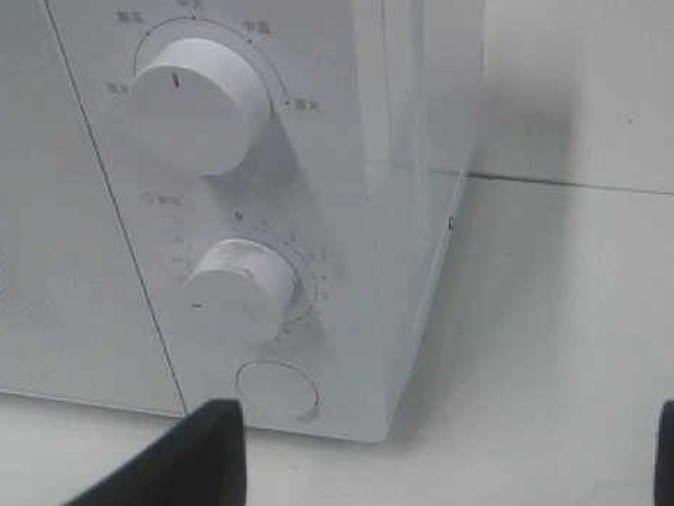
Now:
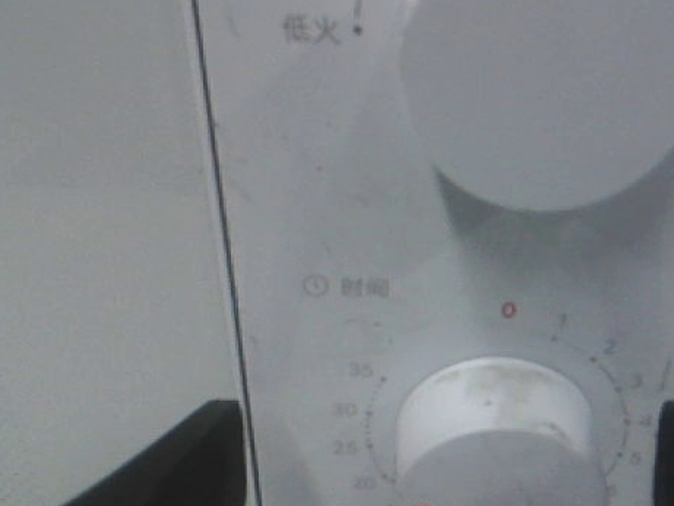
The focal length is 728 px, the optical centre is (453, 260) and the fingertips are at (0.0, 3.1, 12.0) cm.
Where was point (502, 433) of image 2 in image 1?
[220, 271]
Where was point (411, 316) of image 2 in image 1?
[195, 216]
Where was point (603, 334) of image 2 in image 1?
[286, 230]
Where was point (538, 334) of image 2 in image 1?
[256, 228]
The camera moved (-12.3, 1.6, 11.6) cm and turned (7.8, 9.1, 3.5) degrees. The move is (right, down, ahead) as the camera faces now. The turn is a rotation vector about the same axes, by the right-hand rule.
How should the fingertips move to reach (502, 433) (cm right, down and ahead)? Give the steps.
In image 1: (220, 271)
Lens distortion: small
Without the rotation = (220, 271) rotated by (-7.8, -9.1, -3.5) degrees = (85, 394)
Disparity in x = 85 − 502 = -417 px
Pixels from centre = 85 − 453 = -368 px
Depth = (focal length × move right − pixels from centre × move ahead) ÷ disparity = (728 × (-12.3) − (-368) × 11.6) ÷ (-417) = (-8954.4 − (-4268.8)) ÷ (-417) = -4685.6 ÷ (-417) = 11.2 cm
Right of the camera = (x − centre x) × depth ÷ focal length = (502 − 453) × 11.2 ÷ 728 = 0.8 cm
Down from the camera = (y − centre y) × depth ÷ focal length = (433 − 260) × 11.2 ÷ 728 = 2.7 cm
From the fingertips = (right, down, depth) − fingertips = (0.8, 2.7, 11.2) − (0.0, 3.1, 12.0) = (0.8, -0.4, -0.8) cm
Is that point where the fingertips would close? yes
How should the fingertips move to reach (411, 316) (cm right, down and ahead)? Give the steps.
In image 1: (195, 216)
Lens distortion: small
Without the rotation = (195, 216) rotated by (-7.8, -9.1, -3.5) degrees = (56, 337)
Disparity in x = 56 − 411 = -355 px
Pixels from centre = 56 − 453 = -397 px
Depth = (focal length × move right − pixels from centre × move ahead) ÷ disparity = (728 × (-12.3) − (-397) × 11.6) ÷ (-355) = (-8954.4 − (-4605.2)) ÷ (-355) = -4349.2 ÷ (-355) = 12.3 cm
Right of the camera = (x − centre x) × depth ÷ focal length = (411 − 453) × 12.3 ÷ 728 = -0.7 cm
Down from the camera = (y − centre y) × depth ÷ focal length = (316 − 260) × 12.3 ÷ 728 = 0.9 cm
From the fingertips = (right, down, depth) − fingertips = (-0.7, 0.9, 12.3) − (0.0, 3.1, 12.0) = (-0.7, -2.2, 0.3) cm
Is that point where the fingertips would close? no
